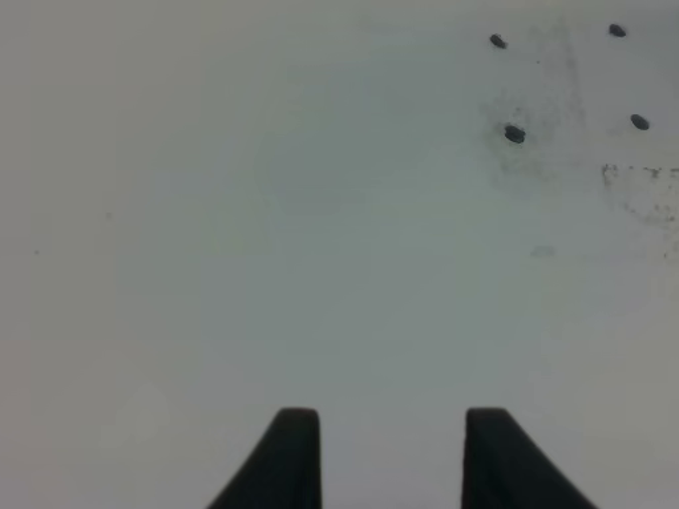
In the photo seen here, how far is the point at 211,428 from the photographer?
1.131ft

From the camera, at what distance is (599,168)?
16.75 inches

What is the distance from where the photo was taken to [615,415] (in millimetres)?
354

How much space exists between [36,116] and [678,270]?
13.22 inches

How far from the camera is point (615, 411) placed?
35.5cm

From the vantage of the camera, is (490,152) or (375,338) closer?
(375,338)

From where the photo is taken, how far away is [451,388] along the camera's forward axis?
358 mm

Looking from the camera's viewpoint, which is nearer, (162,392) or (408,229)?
(162,392)

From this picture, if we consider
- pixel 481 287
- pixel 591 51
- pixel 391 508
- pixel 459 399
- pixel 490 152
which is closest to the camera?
pixel 391 508

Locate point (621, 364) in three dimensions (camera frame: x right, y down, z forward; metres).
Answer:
(0.129, 0.051, 0.367)

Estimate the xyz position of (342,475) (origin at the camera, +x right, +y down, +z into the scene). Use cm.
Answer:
(0.1, 9.1, 33.6)

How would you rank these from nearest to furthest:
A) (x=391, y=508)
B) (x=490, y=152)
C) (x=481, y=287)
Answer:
1. (x=391, y=508)
2. (x=481, y=287)
3. (x=490, y=152)

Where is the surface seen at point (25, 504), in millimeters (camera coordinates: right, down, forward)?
(-122, 98, 327)

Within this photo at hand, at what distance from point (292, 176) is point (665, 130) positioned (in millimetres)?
208

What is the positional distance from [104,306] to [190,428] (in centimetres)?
7.2

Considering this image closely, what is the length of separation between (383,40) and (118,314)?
21.8 centimetres

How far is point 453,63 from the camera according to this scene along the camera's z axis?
0.460 m

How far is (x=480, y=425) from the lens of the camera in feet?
0.366

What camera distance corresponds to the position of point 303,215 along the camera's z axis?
403mm

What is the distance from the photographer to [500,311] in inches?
14.92

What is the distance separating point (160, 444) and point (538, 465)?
0.266m

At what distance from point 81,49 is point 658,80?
0.326 m

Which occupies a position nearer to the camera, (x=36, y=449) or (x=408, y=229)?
(x=36, y=449)
